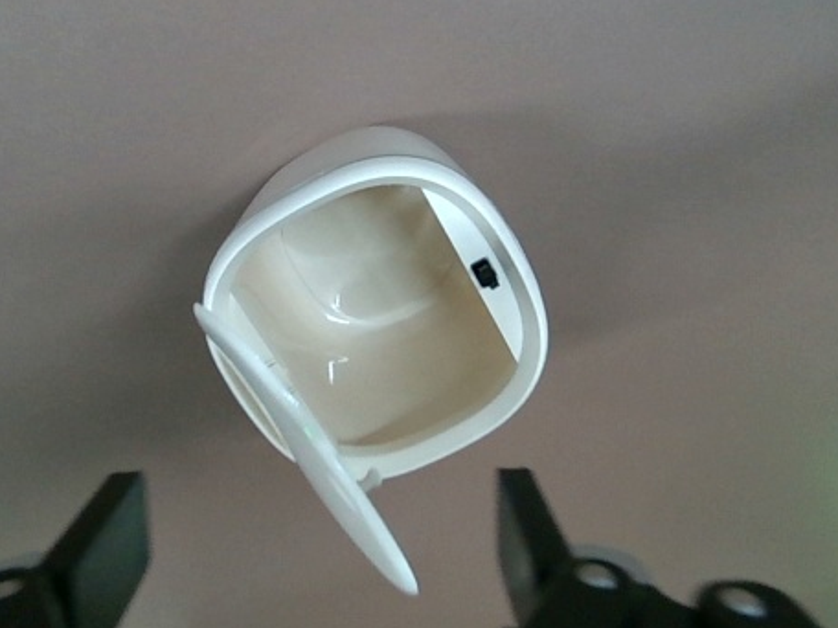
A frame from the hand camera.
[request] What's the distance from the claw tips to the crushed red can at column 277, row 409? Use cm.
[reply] Not in this picture
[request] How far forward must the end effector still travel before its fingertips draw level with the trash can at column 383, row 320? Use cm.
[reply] 25.2
